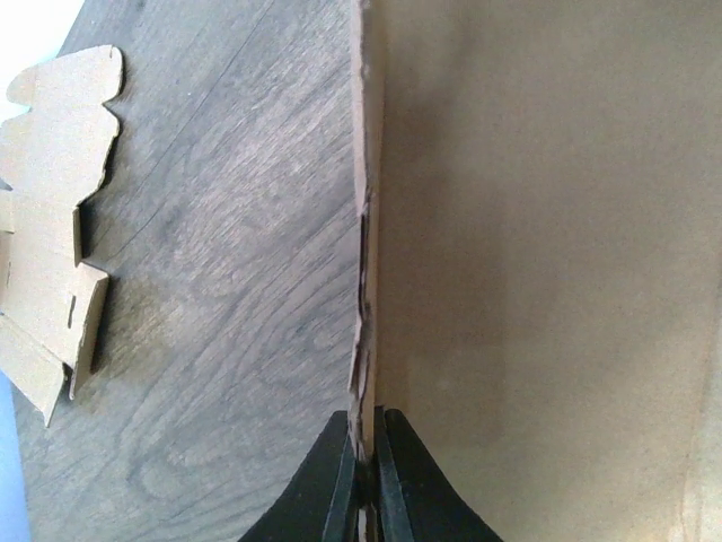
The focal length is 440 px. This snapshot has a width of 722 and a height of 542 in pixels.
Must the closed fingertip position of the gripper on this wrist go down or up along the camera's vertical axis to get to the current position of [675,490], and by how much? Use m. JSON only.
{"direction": "down", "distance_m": 0.035}

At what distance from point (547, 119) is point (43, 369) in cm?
46.2

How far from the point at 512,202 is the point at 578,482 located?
10.5 centimetres

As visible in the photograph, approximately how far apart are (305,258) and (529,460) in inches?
5.47

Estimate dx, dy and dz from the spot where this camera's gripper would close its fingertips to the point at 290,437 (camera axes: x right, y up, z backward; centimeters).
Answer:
(-4.0, -5.1, -13.7)

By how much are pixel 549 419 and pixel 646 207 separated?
83 mm

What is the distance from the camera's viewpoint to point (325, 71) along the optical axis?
23.0cm

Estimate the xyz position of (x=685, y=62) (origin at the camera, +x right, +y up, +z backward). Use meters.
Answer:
(0.108, 0.071, -0.147)

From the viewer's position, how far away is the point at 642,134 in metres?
0.15

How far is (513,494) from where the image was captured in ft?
0.55

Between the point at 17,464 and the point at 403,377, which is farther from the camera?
the point at 17,464

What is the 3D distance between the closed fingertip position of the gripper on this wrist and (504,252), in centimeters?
10.2

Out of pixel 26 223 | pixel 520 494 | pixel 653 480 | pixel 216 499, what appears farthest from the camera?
pixel 26 223

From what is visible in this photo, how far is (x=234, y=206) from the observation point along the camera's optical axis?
0.880ft

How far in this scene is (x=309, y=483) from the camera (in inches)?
2.42

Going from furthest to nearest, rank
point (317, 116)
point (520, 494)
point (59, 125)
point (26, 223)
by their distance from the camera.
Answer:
point (26, 223)
point (59, 125)
point (317, 116)
point (520, 494)

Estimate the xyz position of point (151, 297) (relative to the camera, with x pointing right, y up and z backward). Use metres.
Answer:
(-0.155, -0.016, -0.318)

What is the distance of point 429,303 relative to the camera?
0.580 feet

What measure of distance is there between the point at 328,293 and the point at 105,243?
24.7 cm

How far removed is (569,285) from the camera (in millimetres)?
163

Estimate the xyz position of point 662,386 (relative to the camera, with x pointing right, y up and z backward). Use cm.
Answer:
(9.9, -3.7, -14.6)

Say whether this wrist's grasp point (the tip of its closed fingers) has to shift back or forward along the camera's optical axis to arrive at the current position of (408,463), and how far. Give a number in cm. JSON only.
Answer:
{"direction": "back", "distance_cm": 2.8}

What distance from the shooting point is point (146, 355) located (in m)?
0.32

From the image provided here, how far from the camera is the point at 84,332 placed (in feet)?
1.12

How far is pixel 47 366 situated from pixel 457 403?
39.9 centimetres

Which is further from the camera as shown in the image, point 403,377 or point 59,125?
point 59,125
